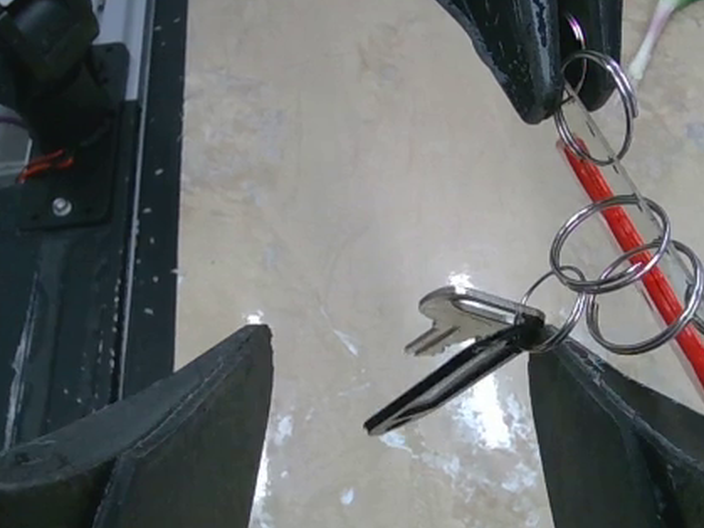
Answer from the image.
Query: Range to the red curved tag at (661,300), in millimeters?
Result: 166 millimeters
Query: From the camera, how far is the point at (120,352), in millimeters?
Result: 471 millimeters
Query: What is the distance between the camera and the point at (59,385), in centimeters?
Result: 45.6 centimeters
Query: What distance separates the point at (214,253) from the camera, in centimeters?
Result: 50.4 centimeters
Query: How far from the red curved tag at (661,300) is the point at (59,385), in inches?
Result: 16.0 inches
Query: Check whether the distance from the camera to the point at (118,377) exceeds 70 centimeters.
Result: no
